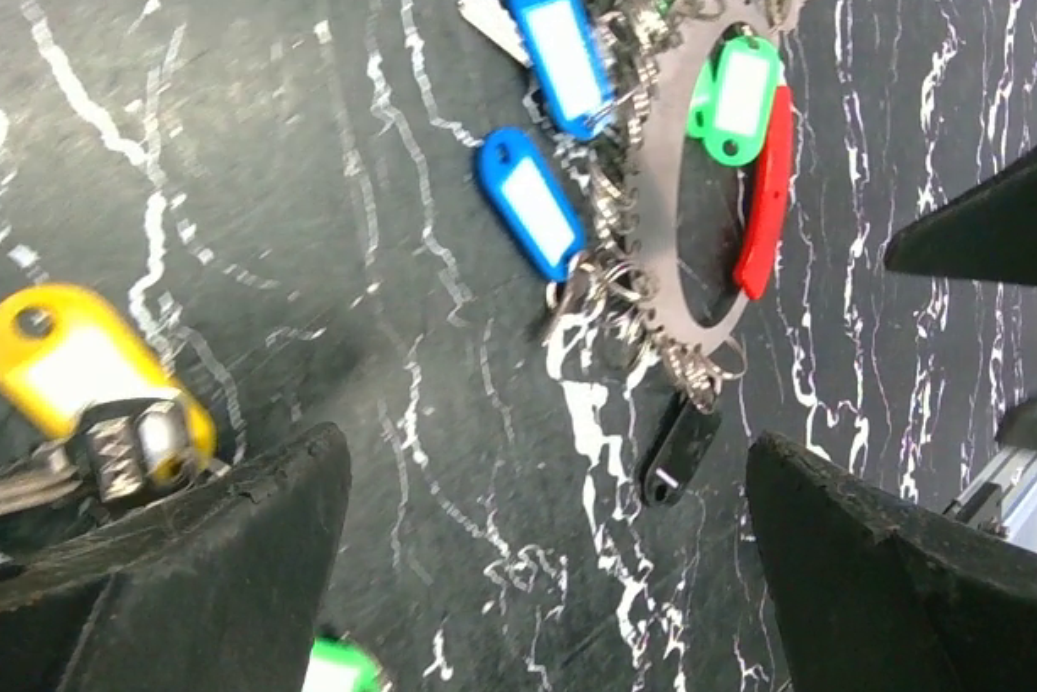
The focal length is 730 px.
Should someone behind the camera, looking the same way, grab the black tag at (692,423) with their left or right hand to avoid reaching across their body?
right
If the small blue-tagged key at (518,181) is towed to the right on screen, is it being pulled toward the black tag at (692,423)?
yes
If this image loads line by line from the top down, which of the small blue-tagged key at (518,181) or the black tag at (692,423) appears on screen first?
the small blue-tagged key
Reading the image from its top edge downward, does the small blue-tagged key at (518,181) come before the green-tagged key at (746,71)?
no
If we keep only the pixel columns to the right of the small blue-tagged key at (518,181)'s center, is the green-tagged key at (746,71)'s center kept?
yes
